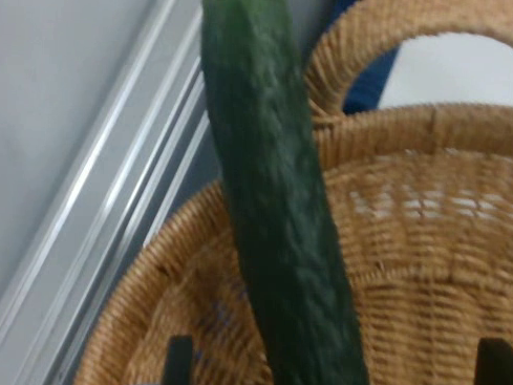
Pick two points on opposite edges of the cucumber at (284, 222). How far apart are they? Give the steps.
Physical span ≈ 3.3 cm
Opposite edges: (235, 234), (329, 213)
Span in pixels = √((329 - 235)² + (234 - 213)²) = 96 px
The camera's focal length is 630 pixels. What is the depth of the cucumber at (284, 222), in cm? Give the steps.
Distance from the camera = focal length · physical span / span in pixels = 630 · 3.3 / 96 = 21.7 cm
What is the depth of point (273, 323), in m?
0.220
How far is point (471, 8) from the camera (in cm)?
22.4
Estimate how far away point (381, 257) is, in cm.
30.0
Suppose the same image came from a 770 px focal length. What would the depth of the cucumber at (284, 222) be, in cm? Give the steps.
Distance from the camera = focal length · physical span / span in pixels = 770 · 3.3 / 96 = 26.5 cm
